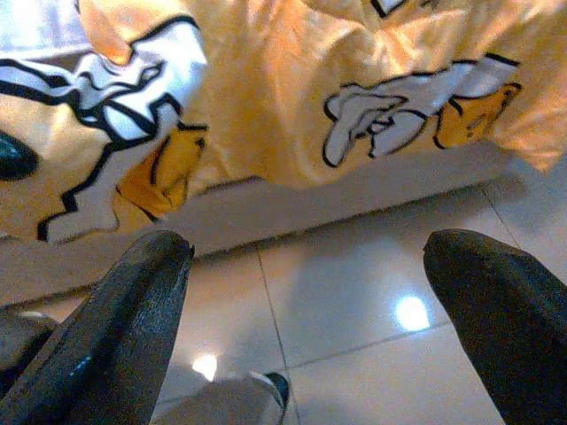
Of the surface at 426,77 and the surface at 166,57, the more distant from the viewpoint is the surface at 426,77.
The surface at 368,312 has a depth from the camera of 0.71 m.
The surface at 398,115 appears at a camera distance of 0.44 m.
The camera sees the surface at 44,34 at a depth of 0.32 m.
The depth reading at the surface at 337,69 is 0.35 m.
